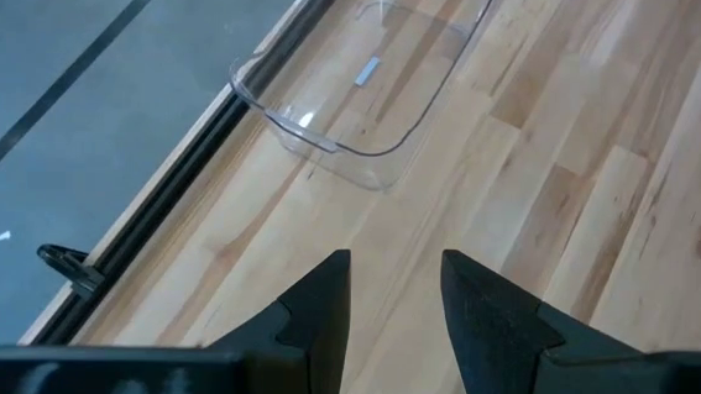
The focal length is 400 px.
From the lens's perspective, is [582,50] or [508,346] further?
[582,50]

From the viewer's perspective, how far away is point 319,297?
0.08 m

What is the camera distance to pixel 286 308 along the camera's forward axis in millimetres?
71

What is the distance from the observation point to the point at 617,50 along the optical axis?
1.439 feet

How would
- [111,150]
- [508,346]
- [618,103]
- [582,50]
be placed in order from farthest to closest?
[111,150]
[582,50]
[618,103]
[508,346]

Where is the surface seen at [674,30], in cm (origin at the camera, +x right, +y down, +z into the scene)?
(36.9, -19.0, 43.9)

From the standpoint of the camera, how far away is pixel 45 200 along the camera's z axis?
1.58 meters

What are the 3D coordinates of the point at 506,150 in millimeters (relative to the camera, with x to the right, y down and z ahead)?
(163, -49, 412)

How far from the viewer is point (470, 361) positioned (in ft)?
0.28

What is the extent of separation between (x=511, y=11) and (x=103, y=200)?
5.197ft

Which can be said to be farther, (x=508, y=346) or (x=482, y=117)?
(x=482, y=117)

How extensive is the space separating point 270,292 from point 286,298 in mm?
330

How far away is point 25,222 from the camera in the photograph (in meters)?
1.55

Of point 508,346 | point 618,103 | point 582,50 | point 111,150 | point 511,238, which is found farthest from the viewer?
point 111,150

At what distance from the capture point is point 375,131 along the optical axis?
1.432ft

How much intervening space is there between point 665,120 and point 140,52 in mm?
1947

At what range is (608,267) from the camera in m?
0.36

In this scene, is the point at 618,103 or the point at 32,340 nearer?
the point at 32,340

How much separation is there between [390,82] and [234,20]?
62.66 inches

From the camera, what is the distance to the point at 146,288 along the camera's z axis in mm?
405

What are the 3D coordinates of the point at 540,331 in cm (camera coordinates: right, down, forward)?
(3.1, 2.2, 6.3)

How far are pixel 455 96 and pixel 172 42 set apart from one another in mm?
1718

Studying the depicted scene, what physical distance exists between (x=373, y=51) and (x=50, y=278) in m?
1.55
